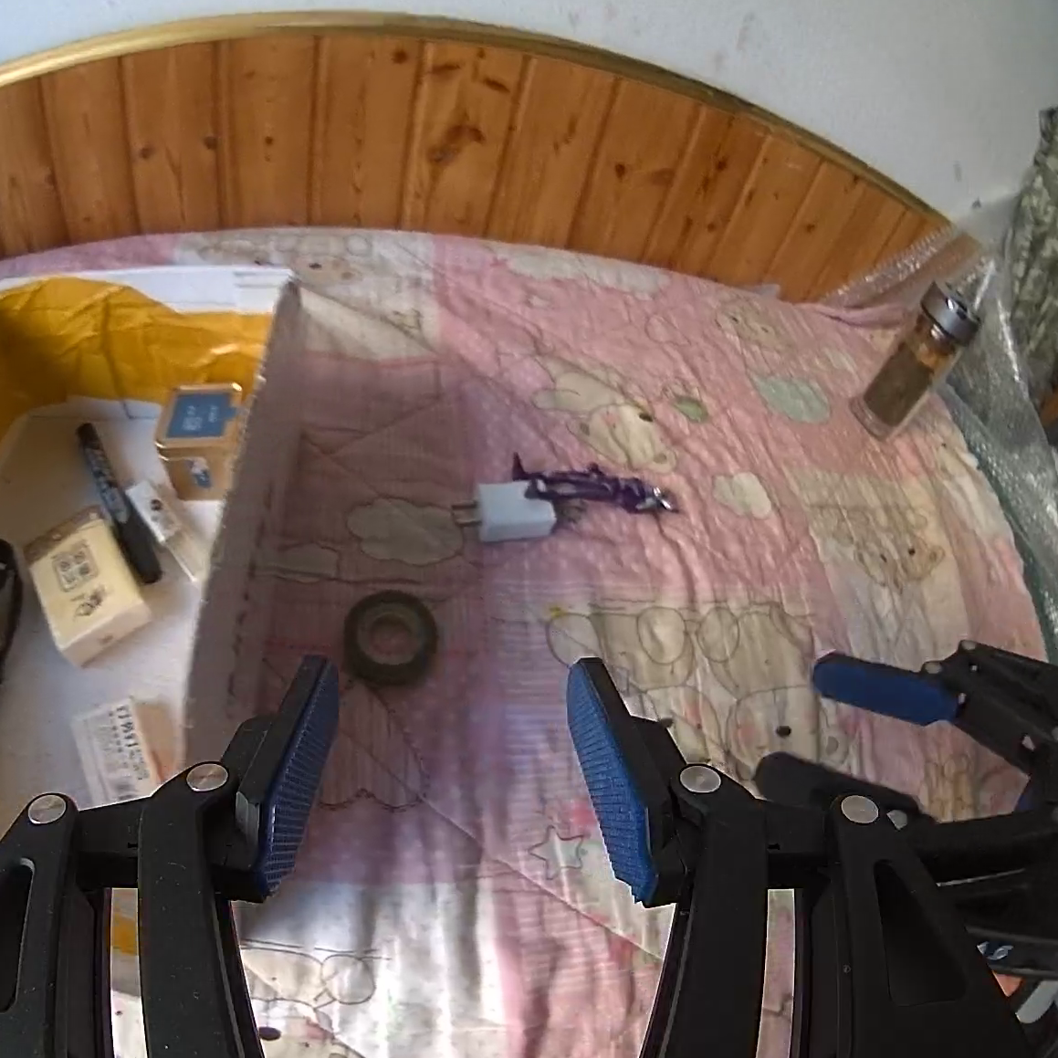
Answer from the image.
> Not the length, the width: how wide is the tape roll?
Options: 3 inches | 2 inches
2 inches
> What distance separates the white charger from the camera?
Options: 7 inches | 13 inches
13 inches
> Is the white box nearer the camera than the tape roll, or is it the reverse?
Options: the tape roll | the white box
the white box
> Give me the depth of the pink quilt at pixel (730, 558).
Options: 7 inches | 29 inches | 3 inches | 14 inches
14 inches
